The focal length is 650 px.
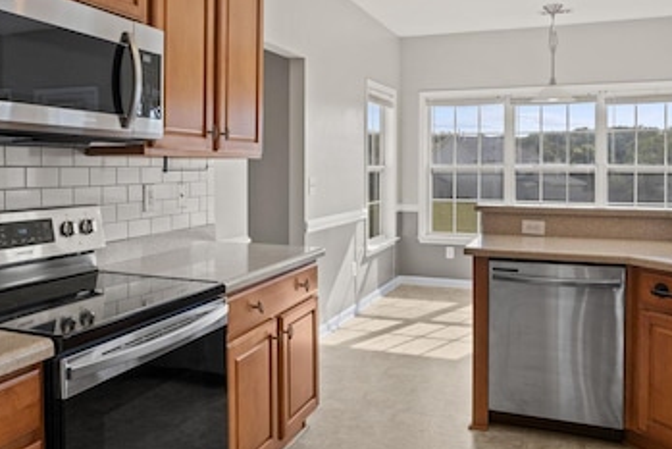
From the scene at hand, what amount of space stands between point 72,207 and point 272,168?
2.31m

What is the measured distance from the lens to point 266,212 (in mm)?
4646

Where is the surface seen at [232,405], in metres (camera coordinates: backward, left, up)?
(-2.44, 0.39, -0.66)

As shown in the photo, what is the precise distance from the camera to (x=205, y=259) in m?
2.78

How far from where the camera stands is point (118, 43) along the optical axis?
2.11m

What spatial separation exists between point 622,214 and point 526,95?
314cm

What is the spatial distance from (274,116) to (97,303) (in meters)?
2.86

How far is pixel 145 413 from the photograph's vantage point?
1.87 meters

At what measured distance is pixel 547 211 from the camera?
3.81 metres

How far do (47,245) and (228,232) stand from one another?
142 centimetres

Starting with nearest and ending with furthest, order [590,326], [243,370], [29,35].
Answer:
[29,35]
[243,370]
[590,326]

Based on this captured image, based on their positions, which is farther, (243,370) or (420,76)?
(420,76)

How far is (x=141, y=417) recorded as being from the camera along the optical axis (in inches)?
73.2

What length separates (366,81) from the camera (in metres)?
5.82

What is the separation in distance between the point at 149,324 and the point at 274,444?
46.7 inches

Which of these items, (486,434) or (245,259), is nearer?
(245,259)

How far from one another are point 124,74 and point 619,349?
2.47 m

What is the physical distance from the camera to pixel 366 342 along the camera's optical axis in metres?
4.88

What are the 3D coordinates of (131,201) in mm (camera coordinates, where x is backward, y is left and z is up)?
(-2784, 883, 104)

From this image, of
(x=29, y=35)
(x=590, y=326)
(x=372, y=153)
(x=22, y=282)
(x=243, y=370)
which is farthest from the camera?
(x=372, y=153)

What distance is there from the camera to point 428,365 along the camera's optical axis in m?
4.33

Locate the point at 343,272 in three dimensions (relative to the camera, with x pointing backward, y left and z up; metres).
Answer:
(-5.38, -0.06, -0.39)

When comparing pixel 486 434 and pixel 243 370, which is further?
pixel 486 434
